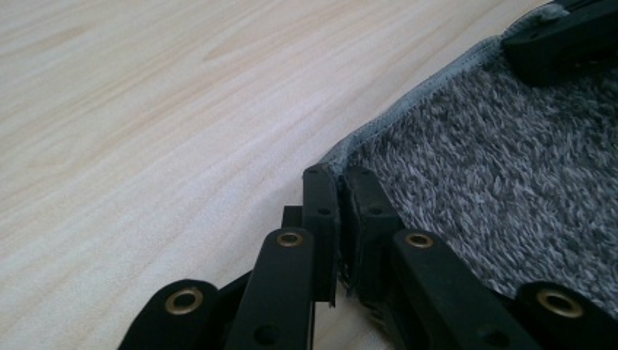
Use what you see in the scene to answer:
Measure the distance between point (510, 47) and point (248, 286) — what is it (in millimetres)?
113

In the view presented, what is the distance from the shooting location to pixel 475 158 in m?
0.102

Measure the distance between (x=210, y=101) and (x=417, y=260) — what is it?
115 mm

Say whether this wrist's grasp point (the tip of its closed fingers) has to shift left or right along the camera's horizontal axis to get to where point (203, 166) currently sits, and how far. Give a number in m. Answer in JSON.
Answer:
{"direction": "left", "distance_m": 0.053}

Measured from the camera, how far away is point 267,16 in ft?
0.539

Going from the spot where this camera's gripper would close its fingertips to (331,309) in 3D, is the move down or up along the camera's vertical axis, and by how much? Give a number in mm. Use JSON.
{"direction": "down", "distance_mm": 39}

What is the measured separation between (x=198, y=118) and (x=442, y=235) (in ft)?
0.354

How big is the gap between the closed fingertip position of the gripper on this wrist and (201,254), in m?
0.054

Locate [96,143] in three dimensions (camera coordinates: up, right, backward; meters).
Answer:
(0.014, -0.091, -0.134)

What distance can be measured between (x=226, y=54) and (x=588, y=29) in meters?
0.137

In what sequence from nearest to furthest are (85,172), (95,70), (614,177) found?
1. (614,177)
2. (85,172)
3. (95,70)

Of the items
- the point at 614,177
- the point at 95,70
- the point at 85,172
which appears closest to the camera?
the point at 614,177

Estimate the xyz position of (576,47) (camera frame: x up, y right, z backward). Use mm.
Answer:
(39, 81, -96)

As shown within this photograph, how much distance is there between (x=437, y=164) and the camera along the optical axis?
0.331 feet

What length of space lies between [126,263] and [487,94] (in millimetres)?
145

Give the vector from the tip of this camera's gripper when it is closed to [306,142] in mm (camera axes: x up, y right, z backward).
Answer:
(22, -11, -22)

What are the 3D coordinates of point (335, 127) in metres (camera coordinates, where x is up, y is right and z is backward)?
(0.021, 0.012, -0.138)

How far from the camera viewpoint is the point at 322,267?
0.078 meters

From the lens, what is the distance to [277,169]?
0.130 metres

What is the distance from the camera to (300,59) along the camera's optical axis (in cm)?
15.3

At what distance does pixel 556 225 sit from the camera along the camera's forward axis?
9.4 cm

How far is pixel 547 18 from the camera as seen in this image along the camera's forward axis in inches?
3.94

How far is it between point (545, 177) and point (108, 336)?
0.500 feet

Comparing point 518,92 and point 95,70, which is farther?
point 95,70

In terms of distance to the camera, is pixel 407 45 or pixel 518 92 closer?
pixel 518 92

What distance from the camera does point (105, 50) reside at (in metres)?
0.155
